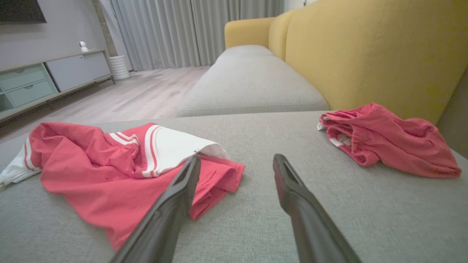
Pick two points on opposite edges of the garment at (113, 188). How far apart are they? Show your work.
Actual size ≈ 15.8 cm
Edges: (93, 224), (152, 123)
Size in the image = √((152 − 93)² + (224 − 123)²) = 117 px
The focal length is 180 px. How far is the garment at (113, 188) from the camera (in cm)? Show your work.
Depth = focal length × actual size ÷ size in the image = 180 × 15.8 ÷ 117 = 24.3 cm
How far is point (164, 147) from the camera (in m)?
0.25
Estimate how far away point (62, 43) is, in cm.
223.2
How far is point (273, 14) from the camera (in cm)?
309.1
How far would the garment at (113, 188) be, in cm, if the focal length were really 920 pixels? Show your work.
Depth = focal length × actual size ÷ size in the image = 920 × 15.8 ÷ 117 = 124.2 cm
